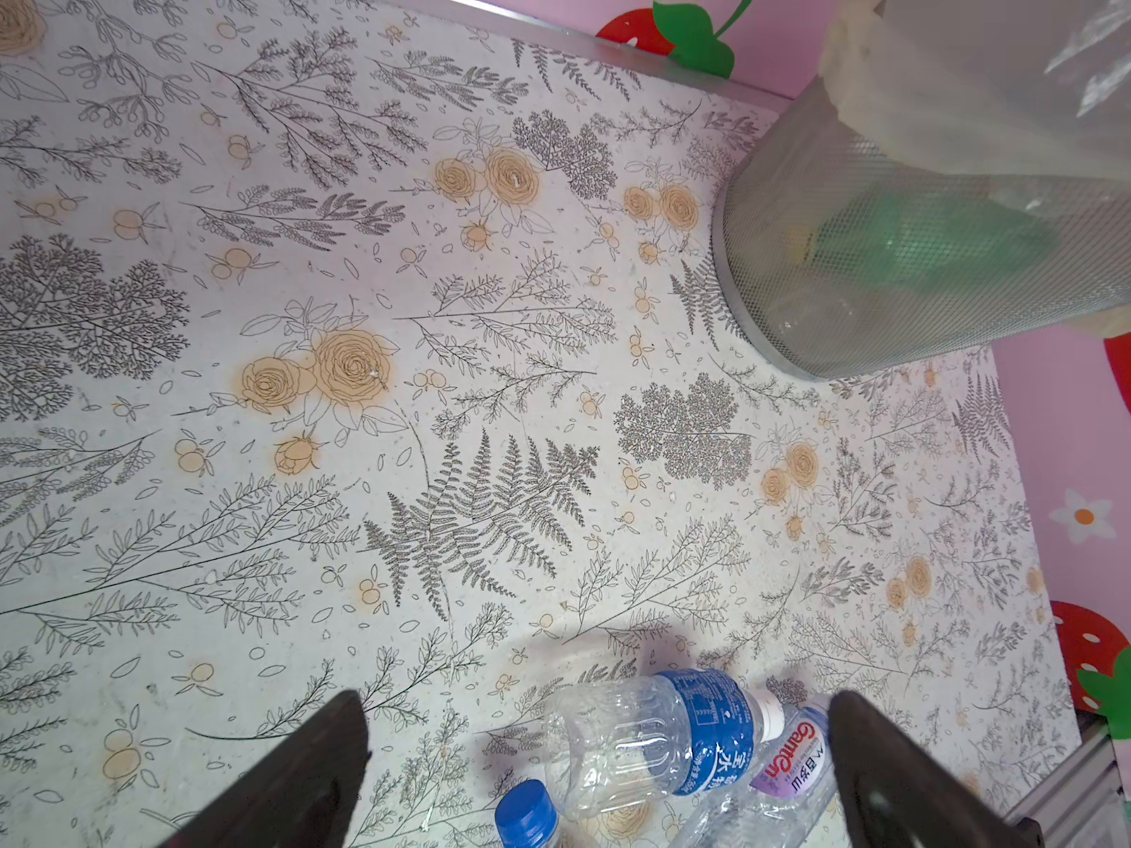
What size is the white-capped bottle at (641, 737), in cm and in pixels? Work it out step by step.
Physical size: about 15.6 cm
Edge pixels: (545, 759), (780, 707)
Size in pixels = sqrt((780 - 545)^2 + (759 - 707)^2) = 241 px
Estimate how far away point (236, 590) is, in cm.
24.1
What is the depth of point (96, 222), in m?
0.239
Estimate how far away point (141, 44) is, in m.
0.257
